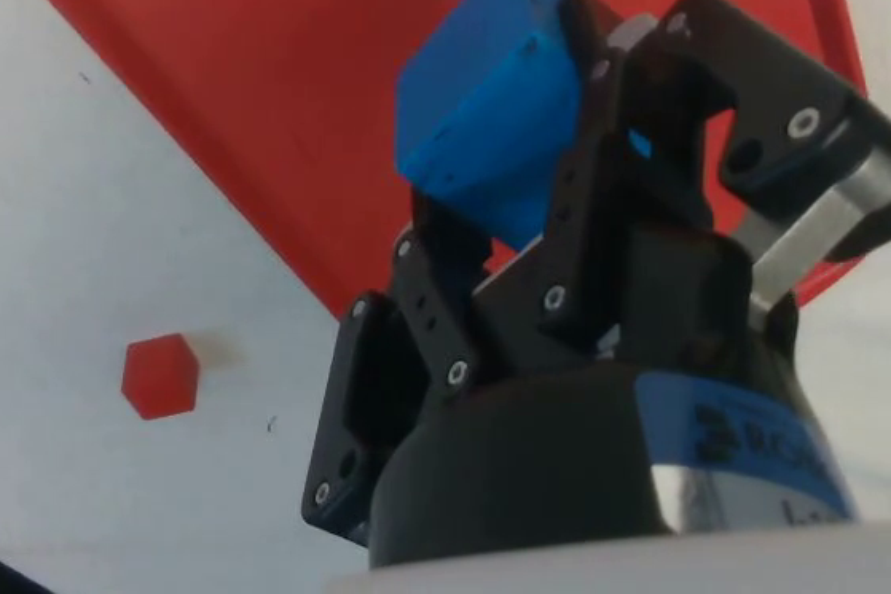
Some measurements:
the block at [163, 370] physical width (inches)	1.6
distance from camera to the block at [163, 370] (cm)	48.7
